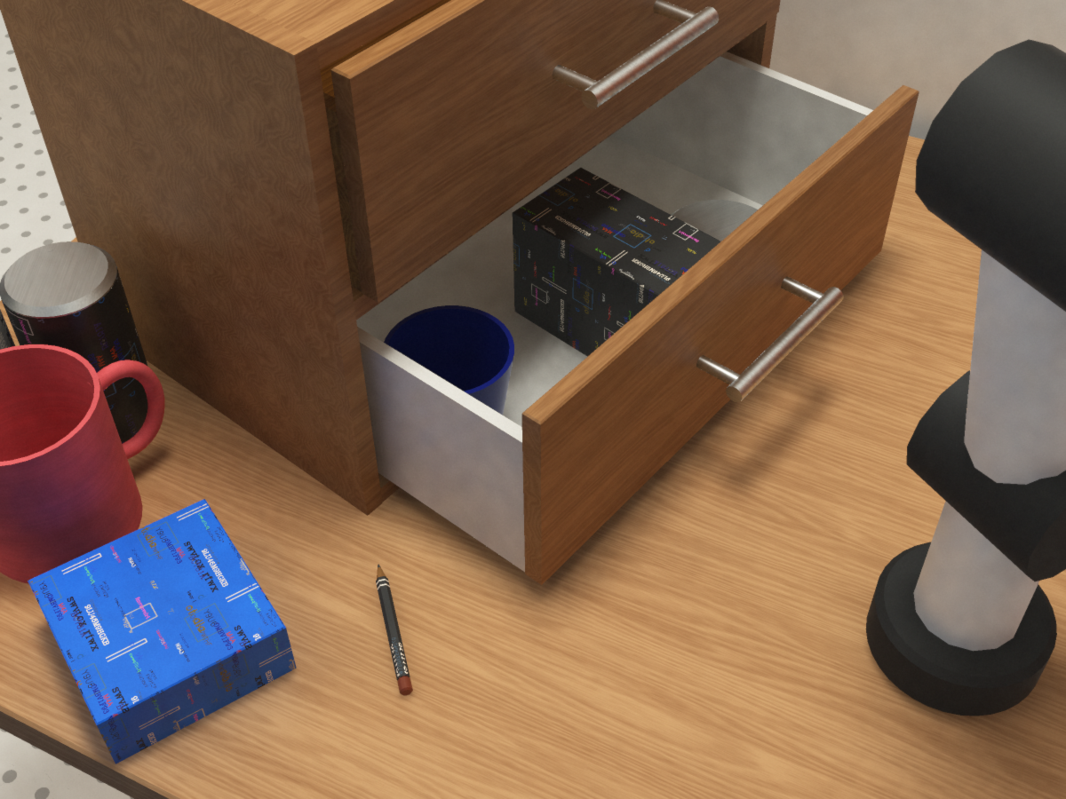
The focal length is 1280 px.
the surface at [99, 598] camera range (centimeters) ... 68
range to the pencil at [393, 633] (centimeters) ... 70
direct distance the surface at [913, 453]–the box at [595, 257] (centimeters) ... 25
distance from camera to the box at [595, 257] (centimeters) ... 78
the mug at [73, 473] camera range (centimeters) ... 69
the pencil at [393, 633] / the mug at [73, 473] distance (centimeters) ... 19
